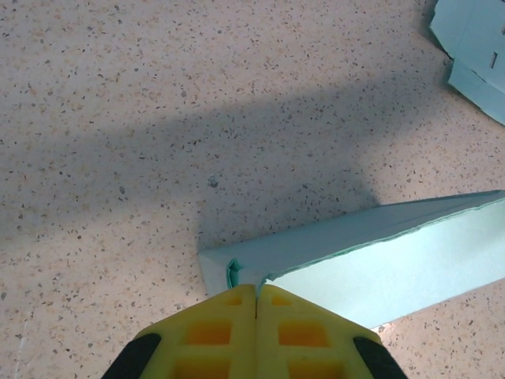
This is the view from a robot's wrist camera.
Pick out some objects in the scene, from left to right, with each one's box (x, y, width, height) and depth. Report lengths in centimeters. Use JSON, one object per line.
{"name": "light blue cardboard piece", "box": [199, 191, 306, 137], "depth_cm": 12.6}
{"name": "light blue cardboard piece", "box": [431, 0, 74, 125], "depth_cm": 30.7}

